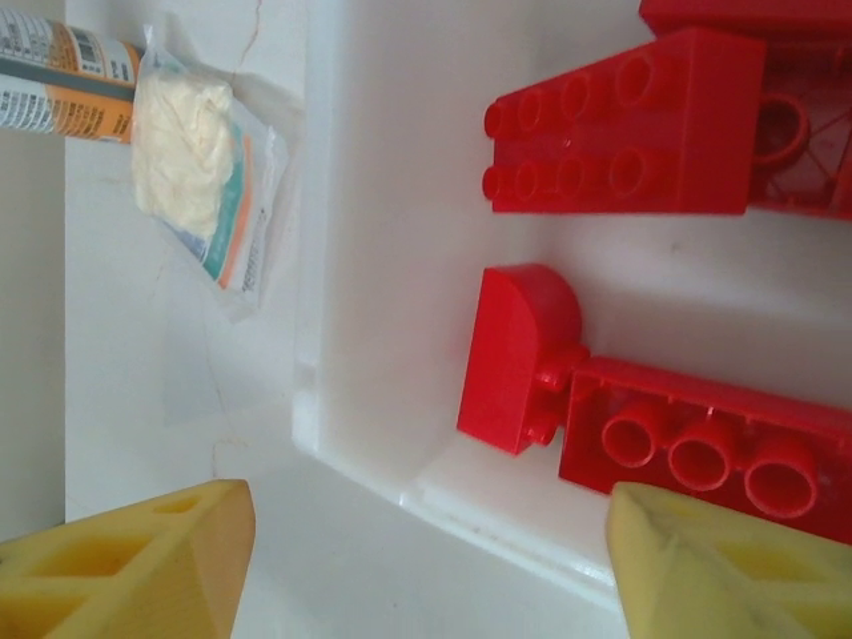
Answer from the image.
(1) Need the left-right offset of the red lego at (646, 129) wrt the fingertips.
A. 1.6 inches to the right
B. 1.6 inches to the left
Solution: A
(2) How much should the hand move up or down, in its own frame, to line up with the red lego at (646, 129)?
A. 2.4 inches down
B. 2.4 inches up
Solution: B
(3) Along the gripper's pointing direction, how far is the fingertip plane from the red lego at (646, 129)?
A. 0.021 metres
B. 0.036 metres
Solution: B
